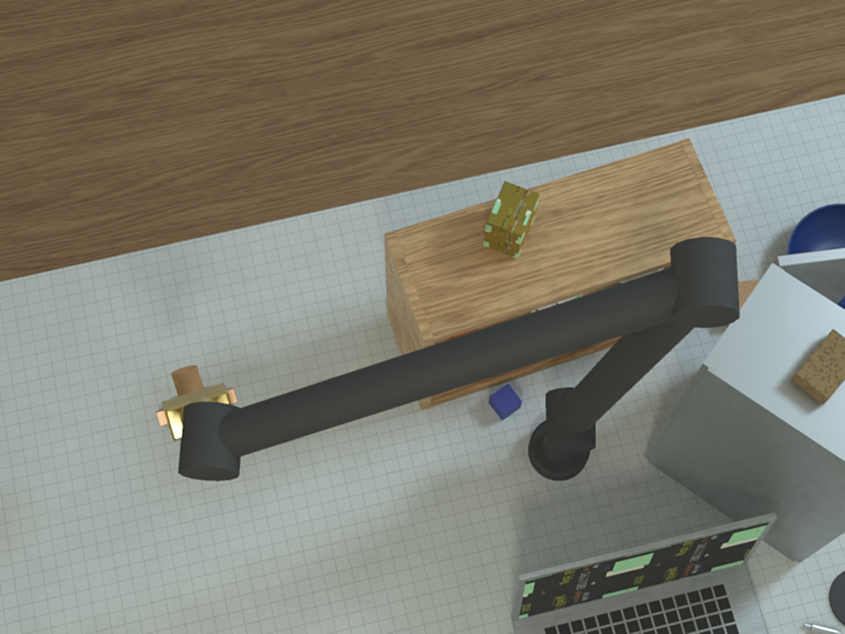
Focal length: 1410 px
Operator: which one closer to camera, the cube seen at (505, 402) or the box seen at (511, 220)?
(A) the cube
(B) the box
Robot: (B) the box
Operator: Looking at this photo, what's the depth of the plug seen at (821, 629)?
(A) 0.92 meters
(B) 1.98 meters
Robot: (B) 1.98 meters
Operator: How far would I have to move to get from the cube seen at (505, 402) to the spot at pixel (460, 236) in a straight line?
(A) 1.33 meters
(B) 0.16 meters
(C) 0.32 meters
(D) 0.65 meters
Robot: (C) 0.32 meters
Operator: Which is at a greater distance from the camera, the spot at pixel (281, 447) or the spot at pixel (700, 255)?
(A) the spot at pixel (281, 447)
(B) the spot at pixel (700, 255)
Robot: (A) the spot at pixel (281, 447)
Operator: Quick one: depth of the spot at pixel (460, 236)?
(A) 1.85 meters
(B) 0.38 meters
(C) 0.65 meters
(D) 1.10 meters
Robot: (A) 1.85 meters
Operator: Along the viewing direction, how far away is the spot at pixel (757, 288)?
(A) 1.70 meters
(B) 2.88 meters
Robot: (A) 1.70 meters
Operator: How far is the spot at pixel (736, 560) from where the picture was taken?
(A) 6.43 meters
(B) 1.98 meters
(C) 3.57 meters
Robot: (B) 1.98 meters
